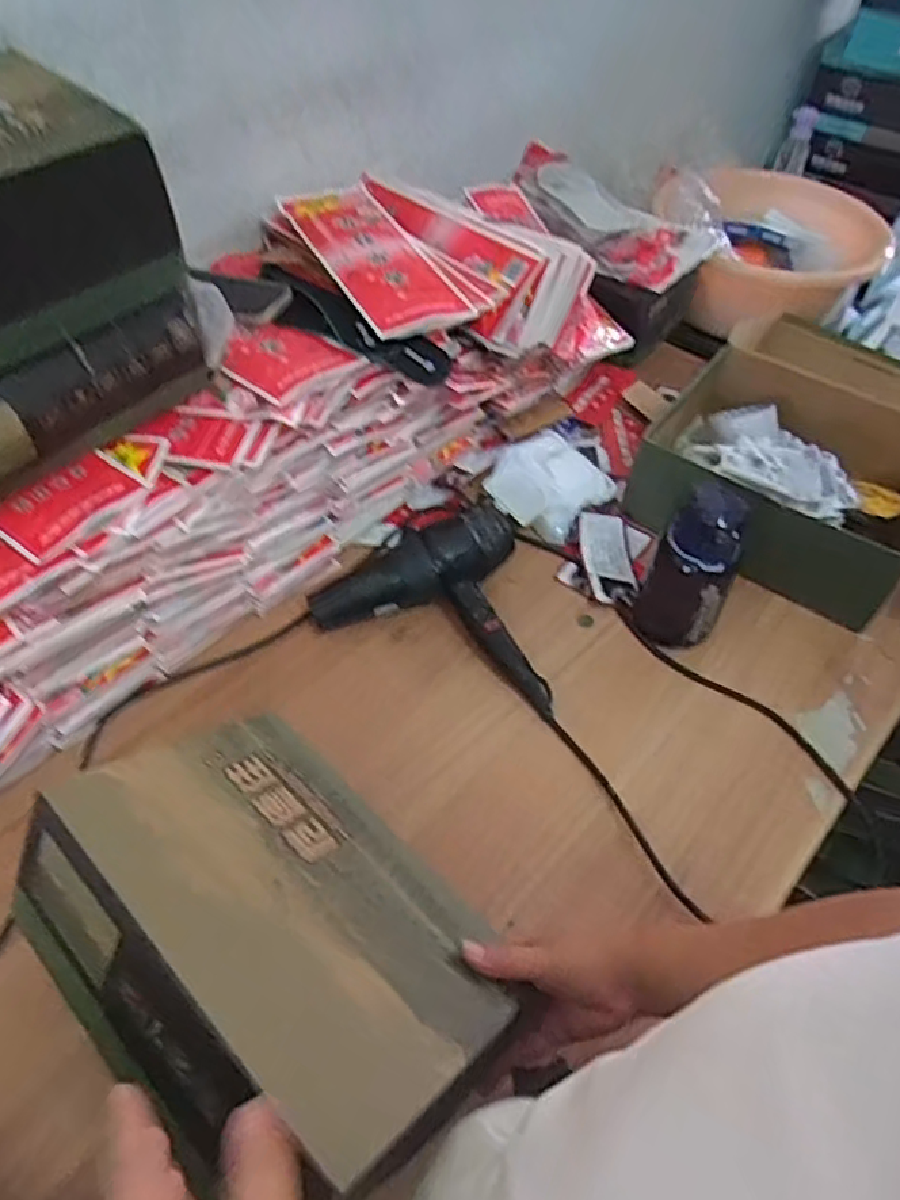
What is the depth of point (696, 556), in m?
0.804
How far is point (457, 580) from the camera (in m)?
0.831
